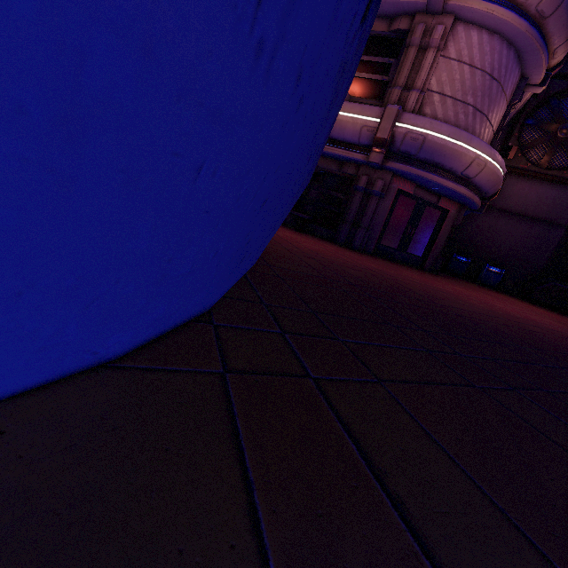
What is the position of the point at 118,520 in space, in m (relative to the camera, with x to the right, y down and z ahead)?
(-0.36, 0.52, 0.62)

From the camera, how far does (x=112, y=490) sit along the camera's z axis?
67 centimetres

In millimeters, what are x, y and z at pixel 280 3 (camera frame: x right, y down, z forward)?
(-7, -631, 640)

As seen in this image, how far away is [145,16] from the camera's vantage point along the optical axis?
442mm

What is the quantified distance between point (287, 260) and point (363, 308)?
1.62 m

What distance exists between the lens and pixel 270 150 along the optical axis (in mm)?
942

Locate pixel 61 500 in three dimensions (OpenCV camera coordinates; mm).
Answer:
(-490, 476, 625)

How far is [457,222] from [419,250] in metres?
1.89

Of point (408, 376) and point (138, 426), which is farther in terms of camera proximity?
point (408, 376)

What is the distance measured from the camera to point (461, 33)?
888cm

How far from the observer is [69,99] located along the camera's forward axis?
439 mm

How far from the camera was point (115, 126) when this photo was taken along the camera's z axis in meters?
0.51

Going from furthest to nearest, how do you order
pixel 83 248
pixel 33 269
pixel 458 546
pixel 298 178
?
pixel 298 178 → pixel 458 546 → pixel 83 248 → pixel 33 269

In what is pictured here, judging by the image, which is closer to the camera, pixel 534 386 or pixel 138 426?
pixel 138 426

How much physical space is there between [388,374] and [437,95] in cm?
1109

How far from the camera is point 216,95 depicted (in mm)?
625

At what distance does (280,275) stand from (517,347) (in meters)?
3.10

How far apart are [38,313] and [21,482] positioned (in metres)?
0.38

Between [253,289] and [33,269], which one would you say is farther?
[253,289]

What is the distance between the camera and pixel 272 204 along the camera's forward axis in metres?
1.32

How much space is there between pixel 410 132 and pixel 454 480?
1004 cm

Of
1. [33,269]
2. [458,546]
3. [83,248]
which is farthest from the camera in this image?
[458,546]

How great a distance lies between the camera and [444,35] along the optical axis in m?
8.80
